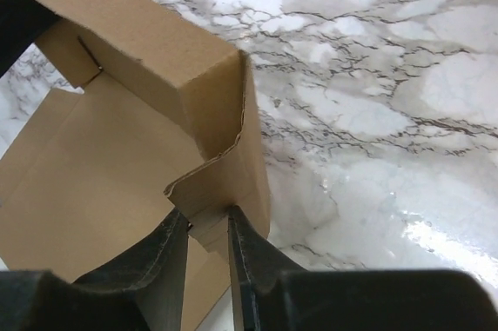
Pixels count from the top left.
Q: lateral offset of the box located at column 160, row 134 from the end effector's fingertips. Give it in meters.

0.042 m left

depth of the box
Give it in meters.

0.275 m

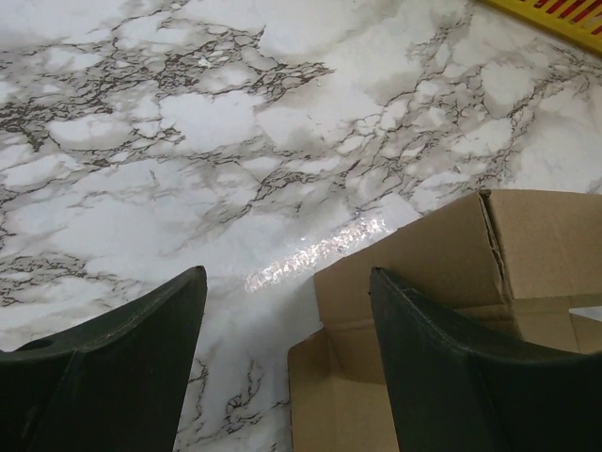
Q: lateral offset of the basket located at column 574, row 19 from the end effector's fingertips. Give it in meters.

0.264 m right

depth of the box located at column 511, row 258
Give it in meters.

0.093 m

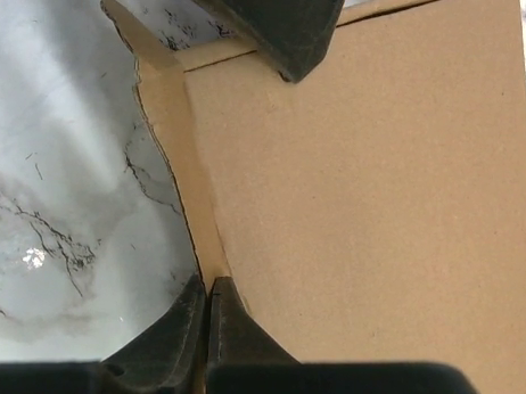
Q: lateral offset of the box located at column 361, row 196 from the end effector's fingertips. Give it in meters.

0.054 m right

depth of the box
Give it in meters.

0.160 m

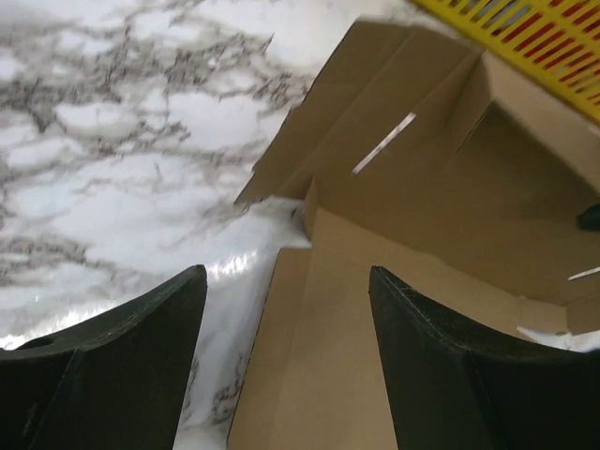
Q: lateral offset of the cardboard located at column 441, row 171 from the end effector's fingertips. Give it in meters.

0.082 m right

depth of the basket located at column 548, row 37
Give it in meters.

0.354 m

